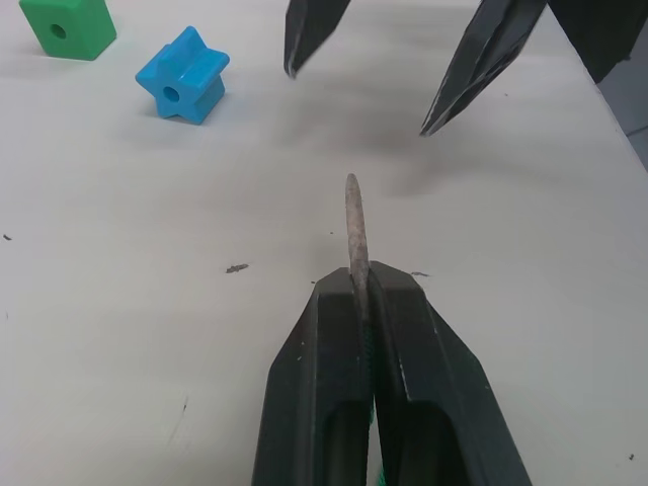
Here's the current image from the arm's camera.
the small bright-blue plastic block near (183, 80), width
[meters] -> 0.038 meters
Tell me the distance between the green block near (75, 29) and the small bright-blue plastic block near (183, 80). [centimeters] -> 9.0 centimeters
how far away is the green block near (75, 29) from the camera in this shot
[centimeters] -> 20.6 centimeters
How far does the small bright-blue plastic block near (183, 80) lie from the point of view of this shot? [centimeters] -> 16.9 centimeters
